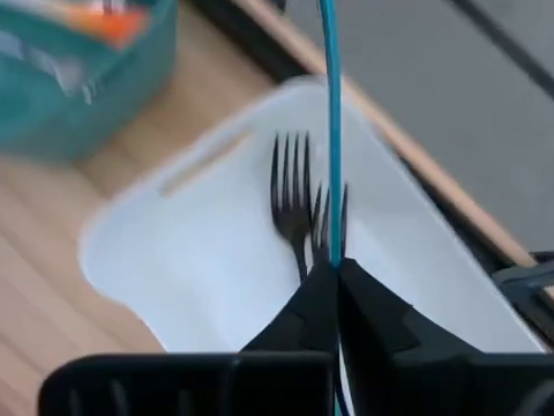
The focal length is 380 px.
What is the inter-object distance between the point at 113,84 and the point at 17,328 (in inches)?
5.99

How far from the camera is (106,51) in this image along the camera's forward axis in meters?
0.253

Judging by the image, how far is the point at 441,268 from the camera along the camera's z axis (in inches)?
7.44

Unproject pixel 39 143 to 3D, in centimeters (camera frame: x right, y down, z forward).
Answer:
(-11.2, -3.0, 18.5)

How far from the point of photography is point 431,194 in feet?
0.813

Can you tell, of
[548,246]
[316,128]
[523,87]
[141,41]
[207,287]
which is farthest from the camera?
[523,87]

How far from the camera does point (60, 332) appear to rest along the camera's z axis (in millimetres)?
227

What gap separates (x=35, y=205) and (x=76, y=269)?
0.156 feet

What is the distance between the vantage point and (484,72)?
124.5 cm

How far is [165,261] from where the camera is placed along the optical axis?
234 mm

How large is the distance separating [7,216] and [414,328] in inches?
9.97

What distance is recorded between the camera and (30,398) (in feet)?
0.723

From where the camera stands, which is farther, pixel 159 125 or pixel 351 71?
pixel 351 71

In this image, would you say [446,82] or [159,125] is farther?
[446,82]

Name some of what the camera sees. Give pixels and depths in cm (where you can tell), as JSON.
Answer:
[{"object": "dark-tined fork", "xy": [289, 198], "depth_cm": 23.5}, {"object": "teal-blue-handled utensil", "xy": [334, 116]}]

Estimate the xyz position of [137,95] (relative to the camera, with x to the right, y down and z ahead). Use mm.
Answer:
(-79, -65, 220)

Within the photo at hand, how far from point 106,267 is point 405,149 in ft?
0.629

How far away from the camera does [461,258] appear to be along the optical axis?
172mm
